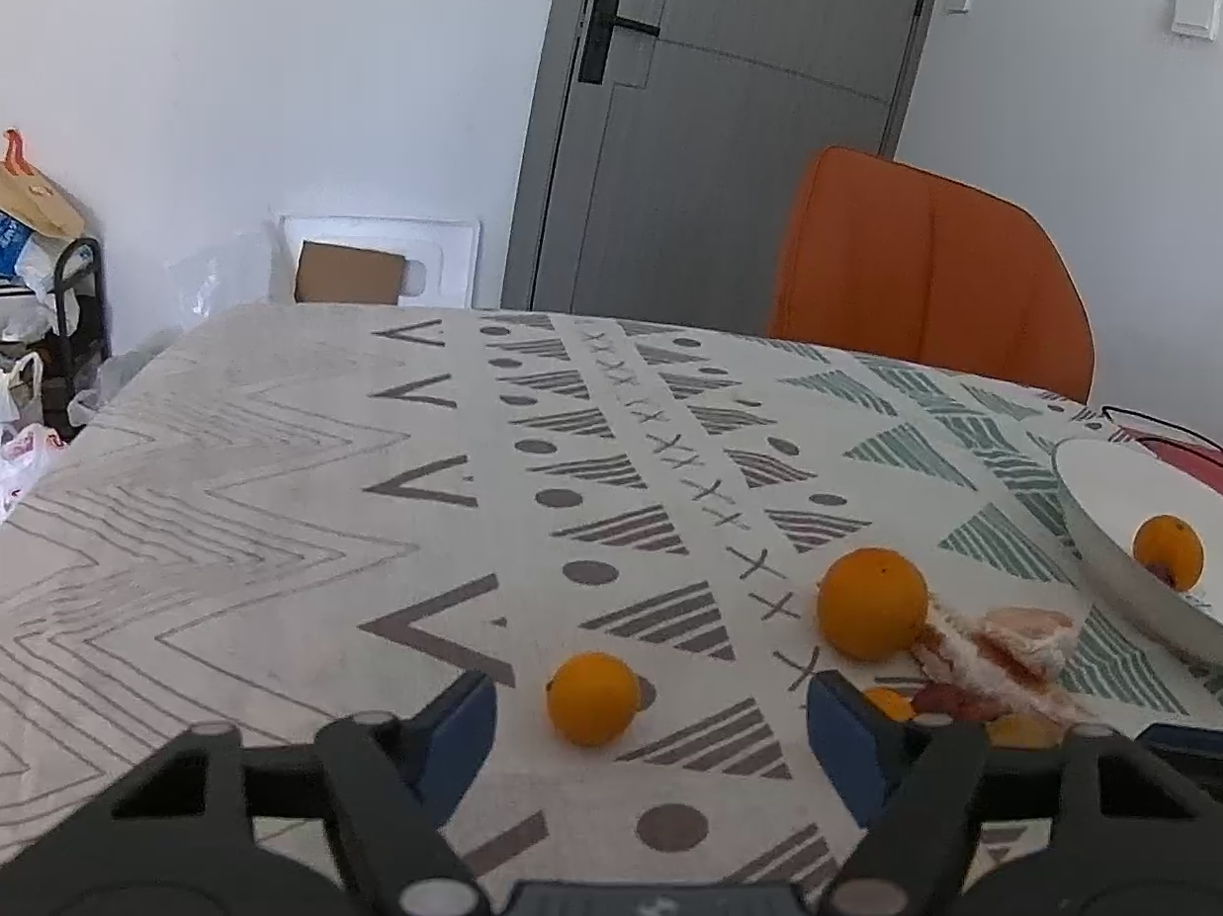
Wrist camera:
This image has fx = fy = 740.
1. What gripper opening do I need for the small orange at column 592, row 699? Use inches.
1.0 inches
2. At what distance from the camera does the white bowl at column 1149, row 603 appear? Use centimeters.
27.0 centimeters
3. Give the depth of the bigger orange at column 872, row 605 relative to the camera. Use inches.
9.1 inches
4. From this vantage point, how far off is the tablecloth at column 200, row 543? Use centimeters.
21.4 centimeters
